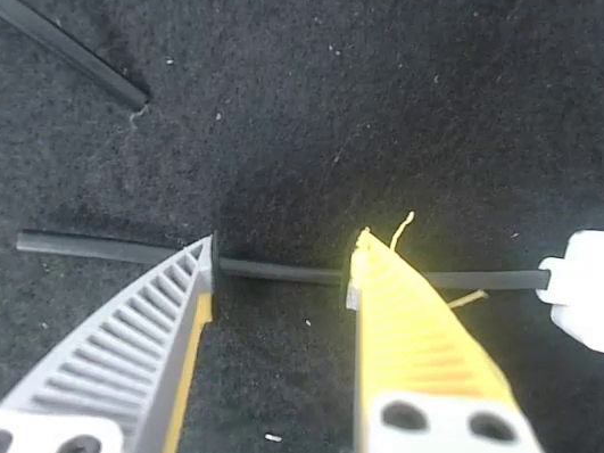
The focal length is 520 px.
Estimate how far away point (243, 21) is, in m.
0.133
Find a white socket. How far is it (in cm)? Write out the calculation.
Pixel: (603, 297)
Edge pixels: (591, 230), (591, 348)
Apparent span = 348 − 230 = 118 px
Real span ≈ 3.0 cm
Depth = focal length × real span / apparent span = 520 × 3.0 / 118 = 13.2 cm
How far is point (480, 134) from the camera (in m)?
0.141
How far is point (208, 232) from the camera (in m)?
0.135
